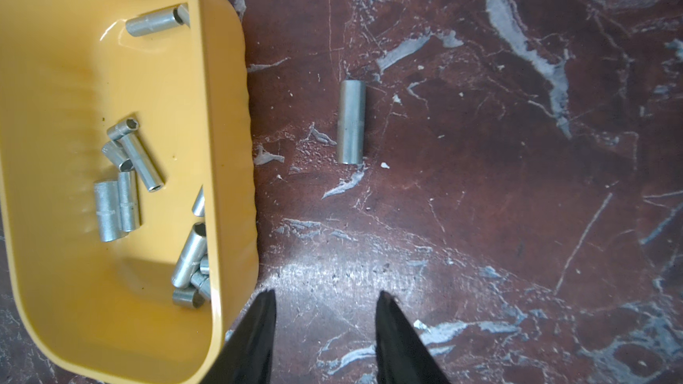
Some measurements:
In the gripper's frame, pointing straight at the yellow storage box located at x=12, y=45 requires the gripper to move up.
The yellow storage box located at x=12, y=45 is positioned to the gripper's left.
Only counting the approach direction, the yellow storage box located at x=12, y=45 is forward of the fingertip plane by 124 millimetres.
